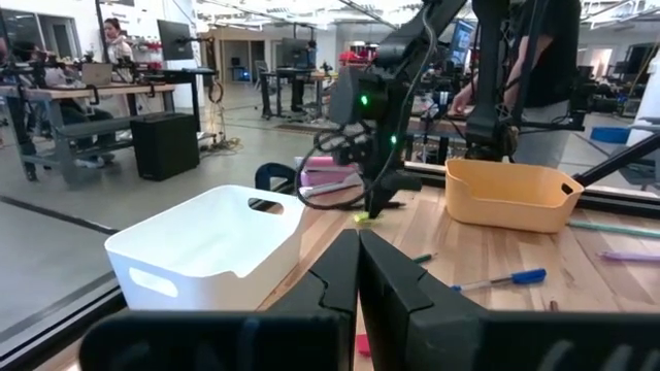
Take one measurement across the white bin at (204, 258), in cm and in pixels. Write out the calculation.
Real span ≈ 20.4 cm
Edge pixels: (105, 247), (299, 247)
Span in pixels = 299 - 105 = 194 px
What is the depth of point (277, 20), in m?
4.691
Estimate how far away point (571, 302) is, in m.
0.381
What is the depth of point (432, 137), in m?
1.882
